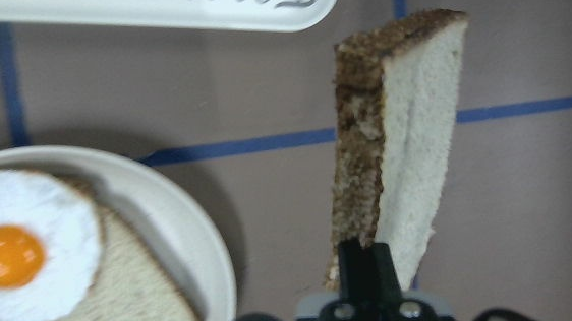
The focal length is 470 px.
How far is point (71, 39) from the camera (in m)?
0.271
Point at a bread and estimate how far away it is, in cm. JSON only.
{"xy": [397, 78], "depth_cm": 13.8}
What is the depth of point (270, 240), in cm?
32.1
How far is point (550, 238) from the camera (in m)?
0.394
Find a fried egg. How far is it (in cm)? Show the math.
Location: (51, 234)
Endpoints: (50, 176), (50, 320)
Apparent size = 320 − 176 = 144 px
Physical size ≈ 8.0 cm
Depth = focal length × physical size / apparent size = 470 × 8.0 / 144 = 26.1 cm
